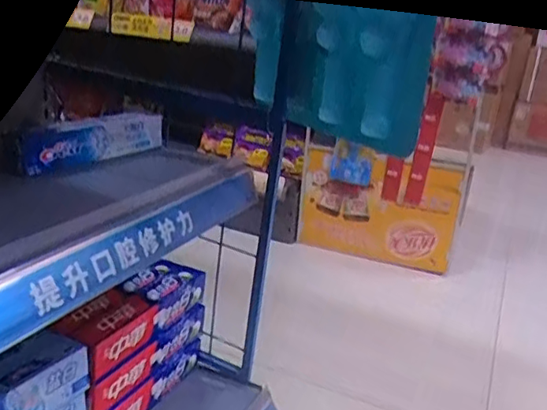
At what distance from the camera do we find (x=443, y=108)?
4.599 ft

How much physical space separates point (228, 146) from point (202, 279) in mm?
195

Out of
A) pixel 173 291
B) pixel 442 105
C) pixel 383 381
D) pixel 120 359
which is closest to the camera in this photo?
pixel 120 359

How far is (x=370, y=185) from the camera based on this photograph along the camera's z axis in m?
1.549

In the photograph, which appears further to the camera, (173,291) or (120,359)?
(173,291)

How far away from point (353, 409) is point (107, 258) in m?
0.714

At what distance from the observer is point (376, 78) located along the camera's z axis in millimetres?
567

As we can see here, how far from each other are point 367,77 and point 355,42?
0.036 meters

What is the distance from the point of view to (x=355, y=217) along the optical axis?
1.607 m

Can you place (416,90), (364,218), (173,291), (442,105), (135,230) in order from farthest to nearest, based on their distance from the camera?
1. (364,218)
2. (442,105)
3. (173,291)
4. (416,90)
5. (135,230)

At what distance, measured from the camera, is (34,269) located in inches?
15.32

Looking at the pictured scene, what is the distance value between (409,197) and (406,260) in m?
0.178

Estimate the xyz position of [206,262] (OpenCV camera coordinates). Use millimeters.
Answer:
(-86, 74, 750)

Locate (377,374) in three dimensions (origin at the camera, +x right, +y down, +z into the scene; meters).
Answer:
(0.201, 0.328, 1.125)

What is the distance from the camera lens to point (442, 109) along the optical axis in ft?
4.614

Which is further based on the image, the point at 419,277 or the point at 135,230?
the point at 419,277

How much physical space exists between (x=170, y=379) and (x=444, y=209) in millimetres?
1060

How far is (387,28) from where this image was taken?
0.537m

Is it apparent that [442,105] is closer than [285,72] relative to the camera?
No

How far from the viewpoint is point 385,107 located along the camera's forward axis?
573 millimetres

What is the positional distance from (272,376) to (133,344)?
1.581ft

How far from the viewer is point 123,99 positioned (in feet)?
2.544

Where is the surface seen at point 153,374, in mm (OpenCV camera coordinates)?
(-142, 201, 685)
